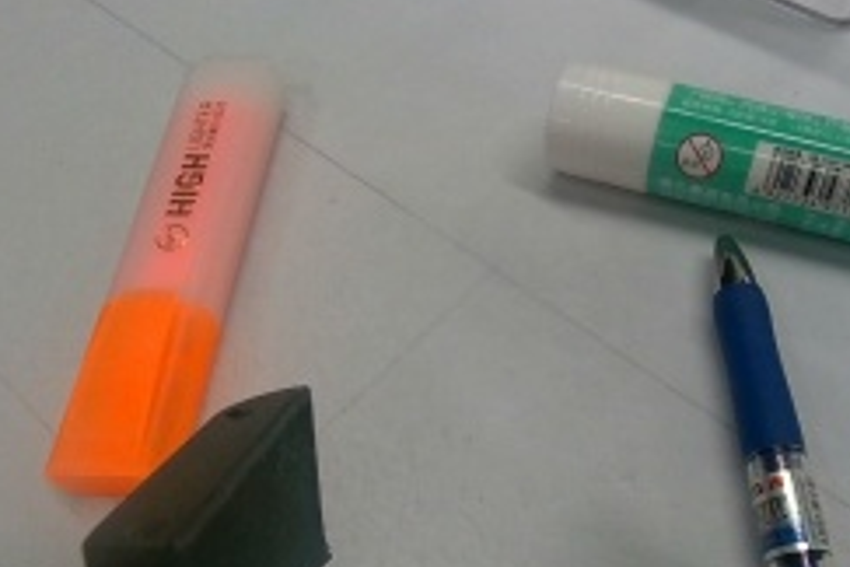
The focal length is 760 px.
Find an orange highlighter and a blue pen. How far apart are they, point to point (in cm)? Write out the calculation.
Orange highlighter: at (169, 271), depth ≈ 16.4 cm
Blue pen: at (781, 498), depth ≈ 13.9 cm
Gap across the image ≈ 13.2 cm
Depth gap = 16.4 - 13.9 = 2.5 cm
Distance = sqrt(gap across the image^2 + depth gap^2) = sqrt(13.2^2 + 2.5^2) = 13.4 cm
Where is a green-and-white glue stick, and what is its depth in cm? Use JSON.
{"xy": [771, 162], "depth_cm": 16.4}
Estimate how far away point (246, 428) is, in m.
0.09
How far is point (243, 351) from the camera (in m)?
0.17
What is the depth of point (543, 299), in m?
0.17
